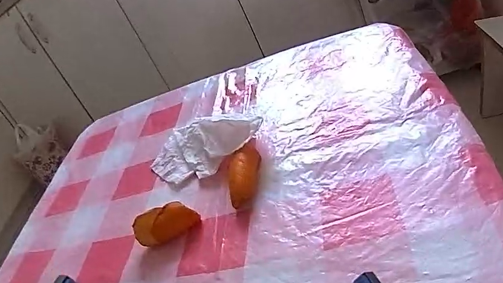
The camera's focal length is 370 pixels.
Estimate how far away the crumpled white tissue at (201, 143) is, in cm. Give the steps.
Real size ~ 10.0 cm
Endpoints: (163, 180), (234, 113)
Size in the image = sqrt((234 - 163)**2 + (180 - 113)**2) = 98 px
Depth = focal length * real size / size in the image = 370 * 10.0 / 98 = 37.8 cm
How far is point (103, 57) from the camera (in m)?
1.275
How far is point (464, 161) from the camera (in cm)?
22.0
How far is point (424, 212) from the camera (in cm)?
21.1
